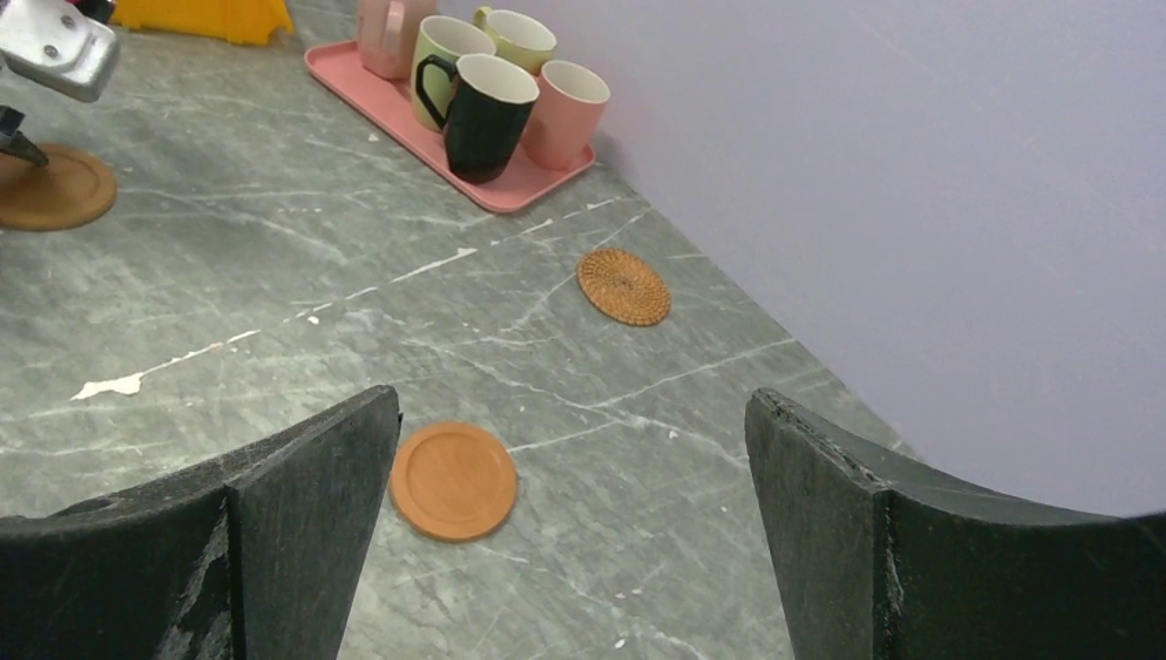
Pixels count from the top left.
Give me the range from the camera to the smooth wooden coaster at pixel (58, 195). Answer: 438 mm, roughly.
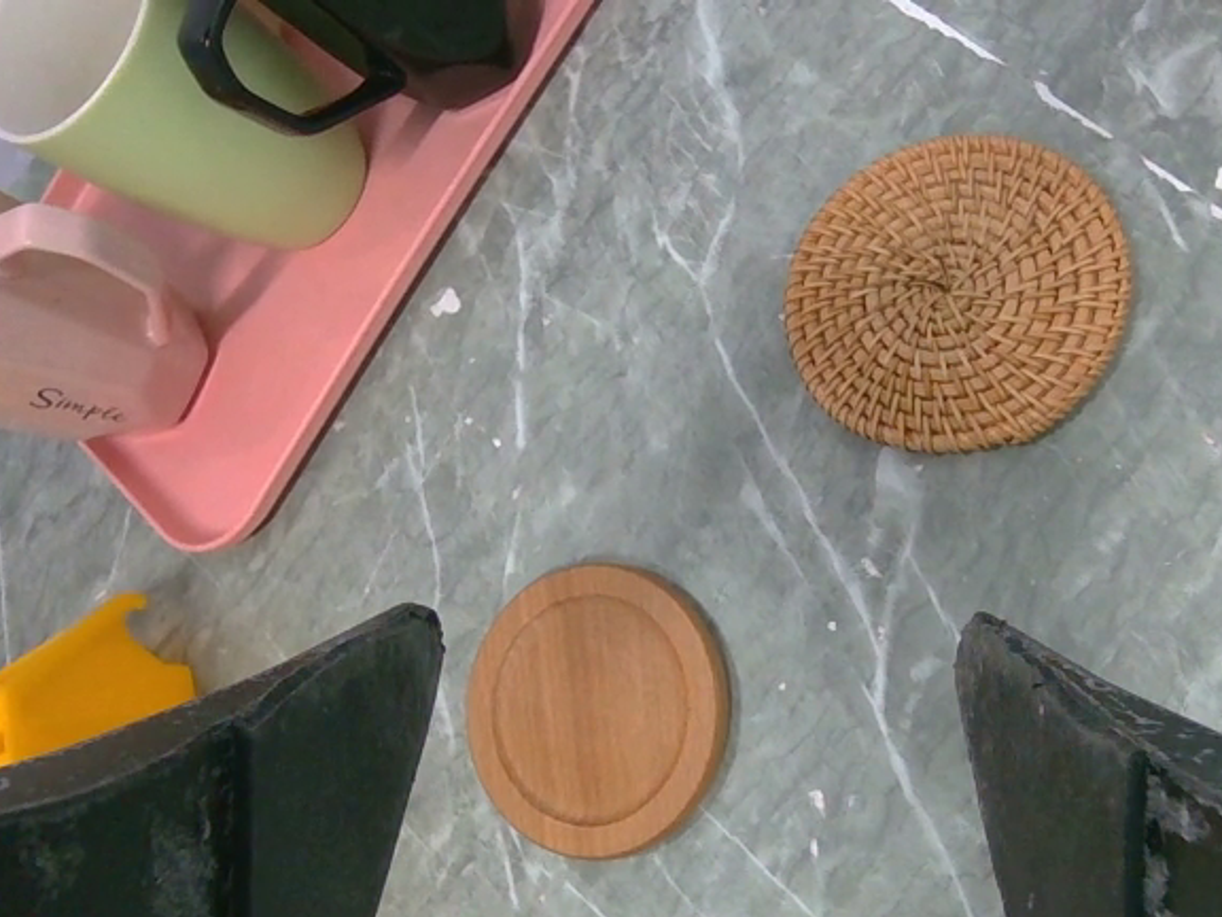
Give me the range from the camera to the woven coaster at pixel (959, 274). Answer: 265 mm, roughly.
